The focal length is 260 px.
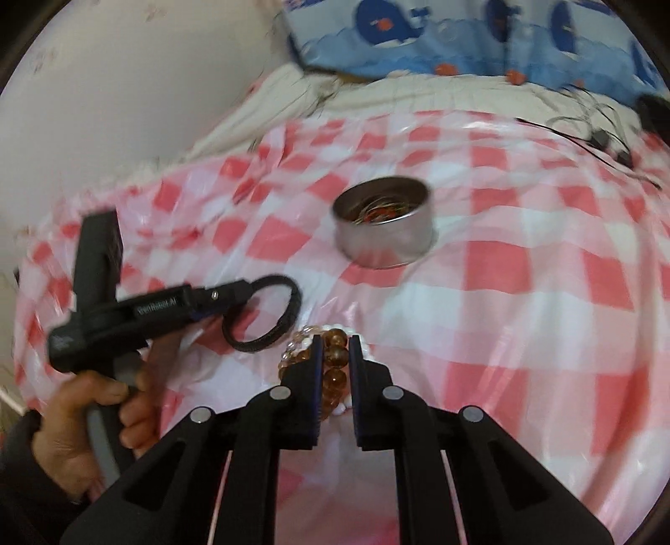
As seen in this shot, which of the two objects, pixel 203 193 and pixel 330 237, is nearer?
pixel 330 237

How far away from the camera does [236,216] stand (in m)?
0.327

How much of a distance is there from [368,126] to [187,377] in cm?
53.4

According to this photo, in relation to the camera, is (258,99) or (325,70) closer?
(258,99)

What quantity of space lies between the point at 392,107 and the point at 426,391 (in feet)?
2.281

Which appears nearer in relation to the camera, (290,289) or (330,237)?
(290,289)

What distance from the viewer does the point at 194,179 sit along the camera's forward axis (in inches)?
17.06

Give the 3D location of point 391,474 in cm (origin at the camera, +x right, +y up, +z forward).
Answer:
(3.0, -10.7, 11.2)

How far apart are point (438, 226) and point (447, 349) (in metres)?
0.138

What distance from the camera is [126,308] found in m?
0.119

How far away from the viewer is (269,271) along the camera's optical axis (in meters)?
0.245

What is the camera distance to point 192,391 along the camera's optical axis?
0.583ft

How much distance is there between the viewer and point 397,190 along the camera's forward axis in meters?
0.262

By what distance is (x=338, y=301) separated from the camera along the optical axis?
20.8 cm

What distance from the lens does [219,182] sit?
455mm

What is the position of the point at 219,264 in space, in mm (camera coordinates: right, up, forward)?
(-134, 20, 272)

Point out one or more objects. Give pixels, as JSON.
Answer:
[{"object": "white pearl bracelet", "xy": [330, 327]}]

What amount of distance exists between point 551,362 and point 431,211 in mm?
159
